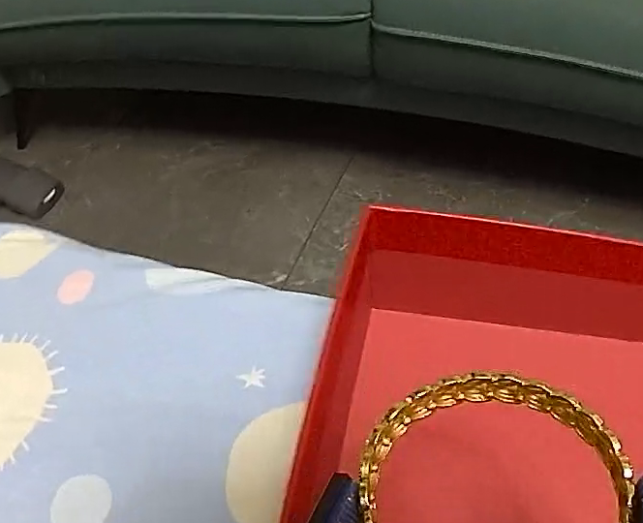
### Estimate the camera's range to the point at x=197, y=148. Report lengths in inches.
Maybe 40.2in.

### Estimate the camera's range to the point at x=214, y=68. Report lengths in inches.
Maybe 30.4in.

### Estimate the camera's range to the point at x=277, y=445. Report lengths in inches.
Maybe 7.5in.

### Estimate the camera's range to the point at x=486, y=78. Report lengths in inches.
Maybe 25.1in.

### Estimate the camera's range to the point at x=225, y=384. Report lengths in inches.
Maybe 8.2in.

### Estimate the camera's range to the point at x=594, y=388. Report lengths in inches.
Maybe 7.5in.

